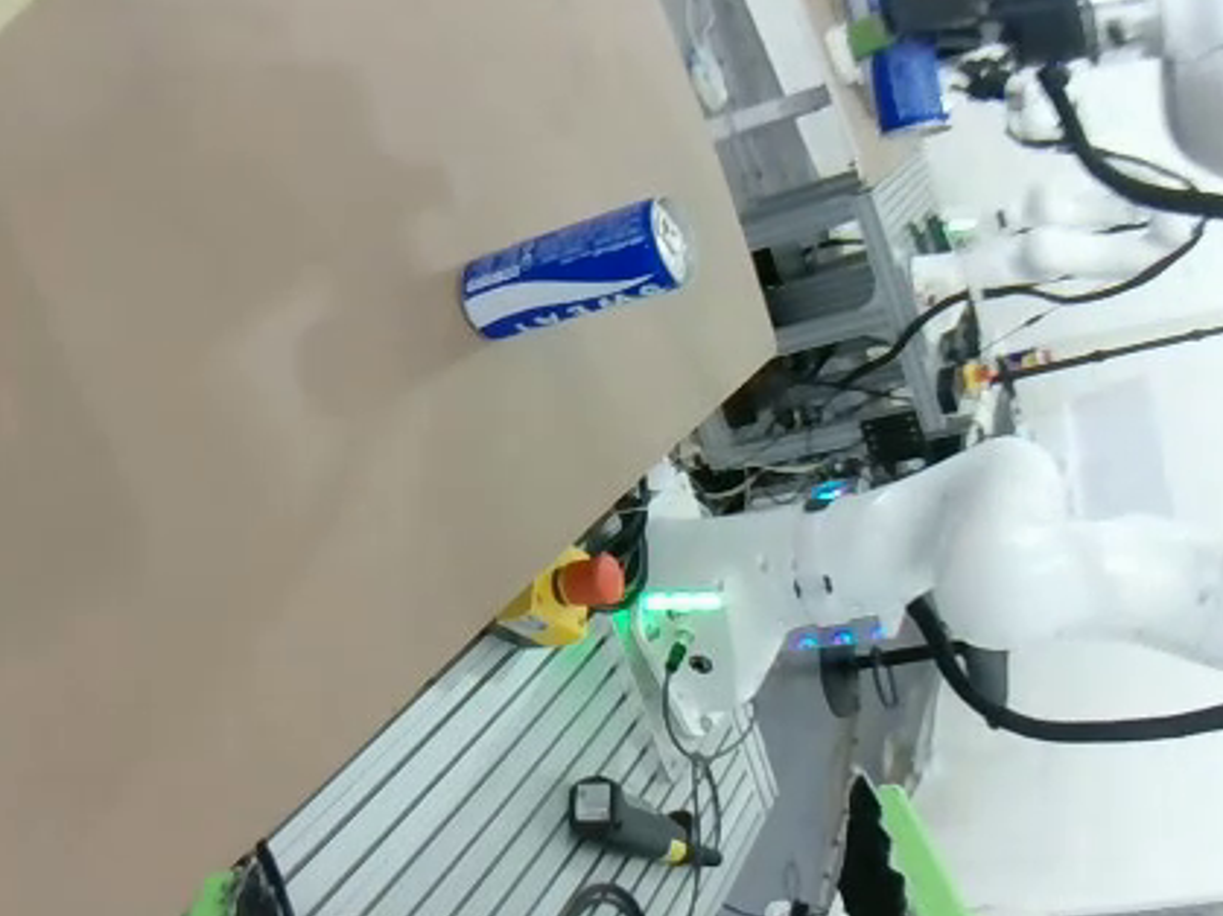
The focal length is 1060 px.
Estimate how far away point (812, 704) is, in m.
3.606
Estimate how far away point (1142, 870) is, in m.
3.189
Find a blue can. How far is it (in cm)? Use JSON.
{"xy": [623, 255], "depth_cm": 54.9}
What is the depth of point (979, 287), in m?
2.591
